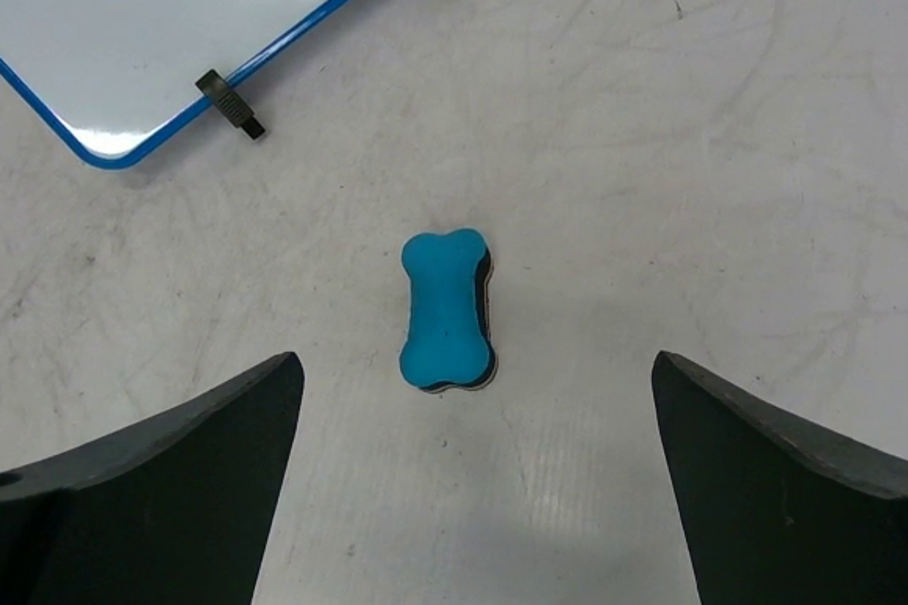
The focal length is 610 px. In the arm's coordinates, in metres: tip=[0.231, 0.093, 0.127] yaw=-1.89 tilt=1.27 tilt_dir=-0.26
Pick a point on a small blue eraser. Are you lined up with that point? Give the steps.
Small blue eraser: at (449, 350)
Where the gripper would land if it went straight down: (536, 445)
Error right in the image ≈ -0.033 m
Error up in the image ≈ 0.039 m
Image right, in the arm's axes = (cos(yaw), sin(yaw)) = (cos(-1.89), sin(-1.89)) = (-0.314, -0.949)
Image up, in the arm's axes = (-sin(yaw), cos(yaw)) = (0.949, -0.314)
Move = error right × image right + error up × image up = -0.033 × (-0.314, -0.949) + 0.039 × (0.949, -0.314) = (0.047, 0.019) m
New position = tip + move = (0.231, 0.093) + (0.047, 0.019) = (0.278, 0.112) m
Distance to move = √(0.047² + 0.019²) = 0.051 m
Lined up (within 0.02 m)? 0.051 ≥ 0.02, so no
